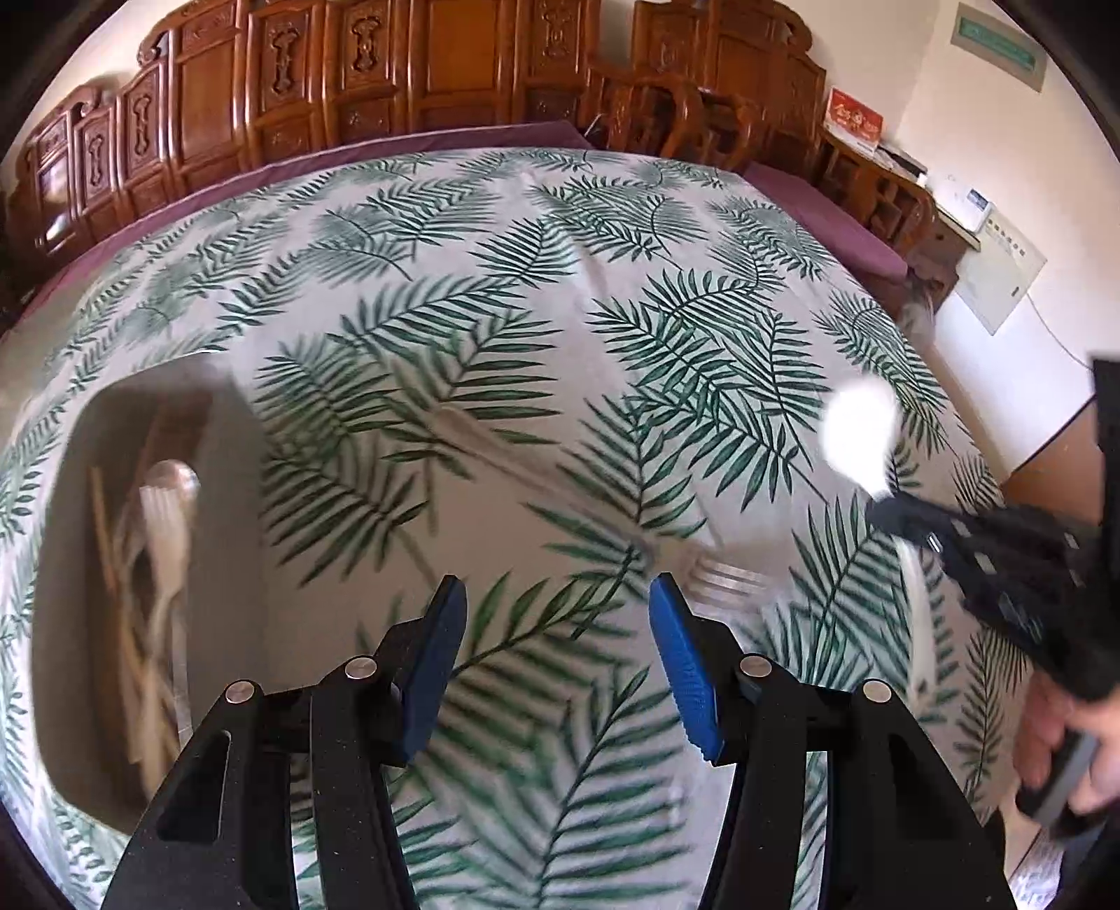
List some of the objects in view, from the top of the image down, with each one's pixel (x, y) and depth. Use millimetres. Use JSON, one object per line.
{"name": "purple seat cushion", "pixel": [561, 134], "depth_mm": 778}
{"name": "purple seat cushion", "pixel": [855, 248], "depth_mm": 704}
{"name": "fork", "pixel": [700, 572], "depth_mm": 177}

